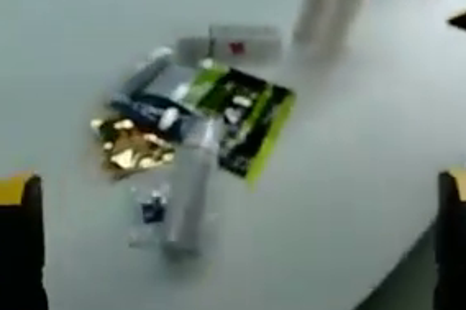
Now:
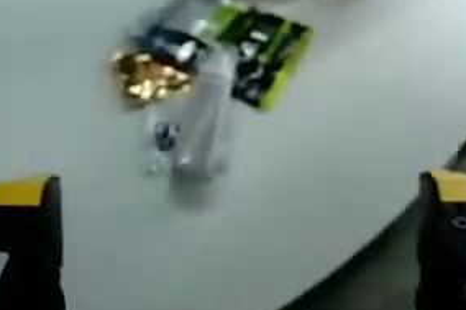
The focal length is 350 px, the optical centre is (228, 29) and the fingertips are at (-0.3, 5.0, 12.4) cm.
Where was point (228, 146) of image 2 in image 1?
[216, 217]
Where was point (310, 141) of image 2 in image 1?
[298, 209]
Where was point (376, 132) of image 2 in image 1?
[361, 195]
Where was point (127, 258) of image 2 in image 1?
out of view
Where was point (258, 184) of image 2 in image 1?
[245, 254]
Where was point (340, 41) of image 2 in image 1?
[322, 103]
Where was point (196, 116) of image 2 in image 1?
[183, 191]
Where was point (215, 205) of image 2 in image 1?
[203, 277]
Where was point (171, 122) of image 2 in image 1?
[155, 193]
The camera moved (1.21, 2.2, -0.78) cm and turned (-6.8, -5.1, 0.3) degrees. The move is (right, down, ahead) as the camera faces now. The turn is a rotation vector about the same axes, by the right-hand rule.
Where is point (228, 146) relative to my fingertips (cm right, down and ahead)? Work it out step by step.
Same point in image 1: (216, 217)
Lens distortion: too large to triangulate
Depth ~ 25.3 cm
Right of the camera ~ 0.0 cm
Down from the camera ~ 8.8 cm
Offset = (right, down, depth) - fingertips = (0.0, 8.8, 25.3) - (-0.3, 5.0, 12.4) = (0.3, 3.8, 12.9) cm
Would closing now pinch that exact spot? no
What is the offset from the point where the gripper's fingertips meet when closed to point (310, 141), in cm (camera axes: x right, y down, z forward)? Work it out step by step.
Same point in image 1: (298, 209)
Lens distortion: too large to triangulate
Depth ~ 26.1 cm
Right of the camera ~ 6.5 cm
Down from the camera ~ 8.9 cm
Offset = (right, down, depth) - fingertips = (6.5, 8.9, 26.1) - (-0.3, 5.0, 12.4) = (6.8, 3.9, 13.7) cm
Would closing now pinch that exact spot? no
